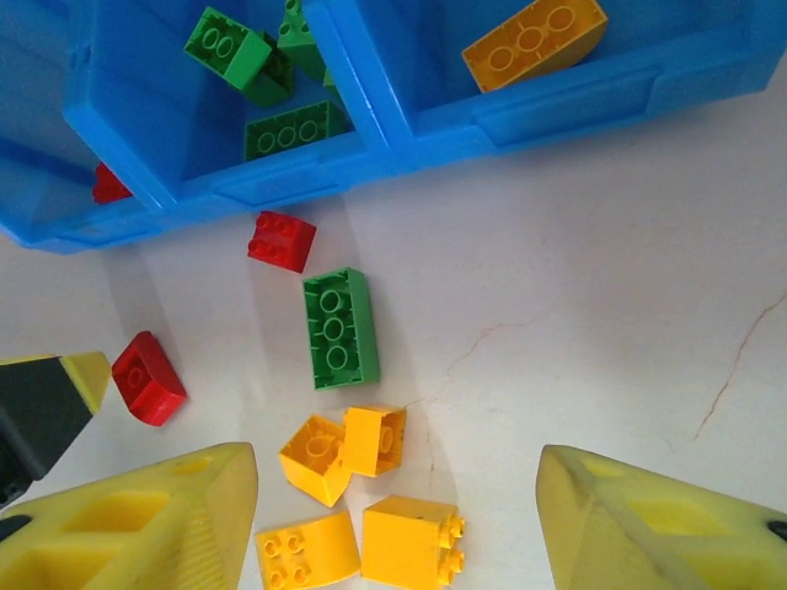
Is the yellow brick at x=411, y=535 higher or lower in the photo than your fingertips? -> Lower
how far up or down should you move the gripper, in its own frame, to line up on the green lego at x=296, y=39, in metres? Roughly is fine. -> Up 0.08 metres
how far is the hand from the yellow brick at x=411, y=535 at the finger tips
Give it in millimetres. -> Around 148 millimetres
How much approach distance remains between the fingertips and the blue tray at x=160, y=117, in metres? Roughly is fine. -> Around 0.23 metres
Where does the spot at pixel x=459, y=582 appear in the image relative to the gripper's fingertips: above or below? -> Below
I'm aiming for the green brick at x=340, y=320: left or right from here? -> Left
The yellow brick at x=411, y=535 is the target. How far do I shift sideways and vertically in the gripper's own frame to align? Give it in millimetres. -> Right 7 millimetres and down 126 millimetres
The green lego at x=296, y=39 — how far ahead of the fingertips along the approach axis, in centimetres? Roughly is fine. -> Around 25 centimetres
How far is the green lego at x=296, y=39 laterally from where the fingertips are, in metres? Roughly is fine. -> Left 0.06 metres
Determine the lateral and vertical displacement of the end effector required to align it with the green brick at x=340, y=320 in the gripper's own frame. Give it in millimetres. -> Left 31 millimetres and down 60 millimetres
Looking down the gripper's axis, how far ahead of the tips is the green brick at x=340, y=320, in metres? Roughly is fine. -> Around 0.16 metres
